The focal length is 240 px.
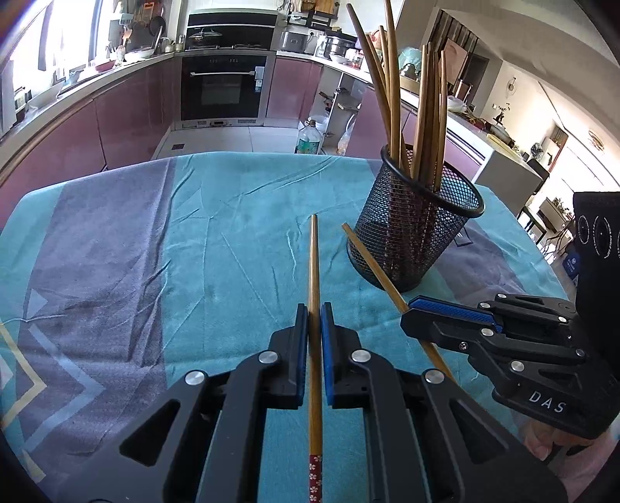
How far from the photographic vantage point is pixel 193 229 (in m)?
0.177

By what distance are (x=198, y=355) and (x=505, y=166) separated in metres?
0.846

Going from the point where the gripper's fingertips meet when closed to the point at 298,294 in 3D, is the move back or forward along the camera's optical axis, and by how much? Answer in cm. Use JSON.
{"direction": "forward", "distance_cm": 3.2}

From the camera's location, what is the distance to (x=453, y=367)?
5.66 inches

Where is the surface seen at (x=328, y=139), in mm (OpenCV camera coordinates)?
(122, -794, 1581)

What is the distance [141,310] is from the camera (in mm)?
122

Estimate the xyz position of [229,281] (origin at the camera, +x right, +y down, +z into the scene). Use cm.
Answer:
(-5.6, 2.2, 15.6)

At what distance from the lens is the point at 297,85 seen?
5.654 feet

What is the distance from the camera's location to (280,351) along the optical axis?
0.081 metres

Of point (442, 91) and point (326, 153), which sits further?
point (326, 153)

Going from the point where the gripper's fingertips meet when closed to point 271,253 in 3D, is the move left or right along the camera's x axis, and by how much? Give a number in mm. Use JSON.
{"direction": "left", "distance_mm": 31}

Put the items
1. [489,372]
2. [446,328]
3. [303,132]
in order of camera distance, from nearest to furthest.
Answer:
[489,372], [446,328], [303,132]

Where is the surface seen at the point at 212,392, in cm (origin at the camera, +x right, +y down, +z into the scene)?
(-3.1, 4.5, 6.1)

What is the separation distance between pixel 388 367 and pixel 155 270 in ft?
0.521

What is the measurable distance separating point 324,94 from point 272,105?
1.770ft

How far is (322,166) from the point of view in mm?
274

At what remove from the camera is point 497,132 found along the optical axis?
4.839ft

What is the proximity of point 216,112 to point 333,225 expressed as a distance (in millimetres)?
2101

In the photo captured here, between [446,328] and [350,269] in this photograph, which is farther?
[350,269]

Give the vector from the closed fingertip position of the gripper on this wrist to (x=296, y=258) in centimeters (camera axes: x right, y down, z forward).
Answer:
(-1.1, -2.9, 5.3)

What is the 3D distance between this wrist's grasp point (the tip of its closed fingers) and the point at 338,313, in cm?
3.5

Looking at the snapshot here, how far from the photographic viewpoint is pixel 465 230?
10.42 inches

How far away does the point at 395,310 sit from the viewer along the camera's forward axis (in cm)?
17.1

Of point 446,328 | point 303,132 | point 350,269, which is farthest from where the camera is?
point 303,132

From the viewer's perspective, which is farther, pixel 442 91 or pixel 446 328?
pixel 442 91

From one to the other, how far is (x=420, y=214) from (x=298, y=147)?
5.251 feet
